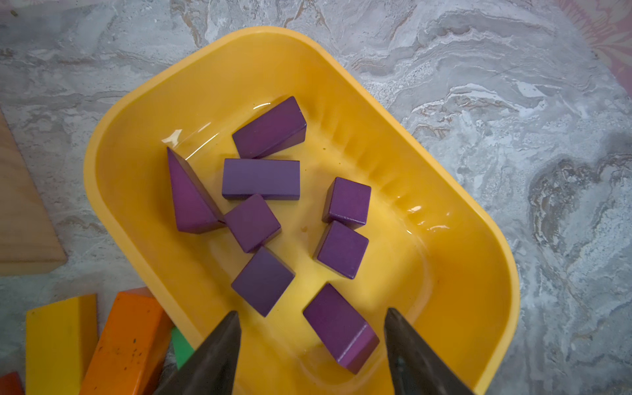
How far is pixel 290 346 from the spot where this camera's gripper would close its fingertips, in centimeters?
8.6

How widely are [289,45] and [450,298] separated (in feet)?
0.682

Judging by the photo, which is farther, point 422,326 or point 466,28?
point 466,28

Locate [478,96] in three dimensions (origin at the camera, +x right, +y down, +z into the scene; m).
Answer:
(0.186, -0.103, 0.250)

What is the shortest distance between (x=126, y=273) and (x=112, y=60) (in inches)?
7.16

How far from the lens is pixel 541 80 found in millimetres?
270

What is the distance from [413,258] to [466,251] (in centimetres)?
4.4

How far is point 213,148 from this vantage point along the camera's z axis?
0.191 meters

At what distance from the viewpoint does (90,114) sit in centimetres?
19.0

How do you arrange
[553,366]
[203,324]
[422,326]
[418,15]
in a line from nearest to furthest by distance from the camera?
[203,324], [422,326], [553,366], [418,15]

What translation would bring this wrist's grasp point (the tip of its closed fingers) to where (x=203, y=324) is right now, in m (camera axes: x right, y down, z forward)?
(-0.056, 0.011, 0.017)

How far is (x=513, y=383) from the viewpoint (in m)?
0.180

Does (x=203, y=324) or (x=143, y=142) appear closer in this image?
(x=203, y=324)

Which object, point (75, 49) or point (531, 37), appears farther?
point (531, 37)

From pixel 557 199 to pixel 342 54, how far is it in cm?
26.7

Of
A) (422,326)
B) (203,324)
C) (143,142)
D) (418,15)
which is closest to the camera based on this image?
(203,324)

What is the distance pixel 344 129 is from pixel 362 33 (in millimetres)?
143

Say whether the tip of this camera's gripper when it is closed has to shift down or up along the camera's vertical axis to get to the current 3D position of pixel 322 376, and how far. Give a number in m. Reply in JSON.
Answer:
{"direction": "down", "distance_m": 0.072}

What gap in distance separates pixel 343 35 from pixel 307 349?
0.945ft

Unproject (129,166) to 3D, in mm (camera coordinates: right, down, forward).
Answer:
(-114, -16, 137)

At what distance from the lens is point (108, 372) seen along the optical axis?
0.125 metres

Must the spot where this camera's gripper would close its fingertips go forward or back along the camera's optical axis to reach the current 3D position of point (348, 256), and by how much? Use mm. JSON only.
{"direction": "forward", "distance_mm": 59}

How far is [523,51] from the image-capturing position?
27.9 centimetres

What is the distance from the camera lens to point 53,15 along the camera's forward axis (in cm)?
20.9

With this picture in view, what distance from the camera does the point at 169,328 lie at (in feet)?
0.490

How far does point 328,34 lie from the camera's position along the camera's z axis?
246 millimetres

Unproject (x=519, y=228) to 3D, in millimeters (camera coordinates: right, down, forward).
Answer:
(201, 32, 215)
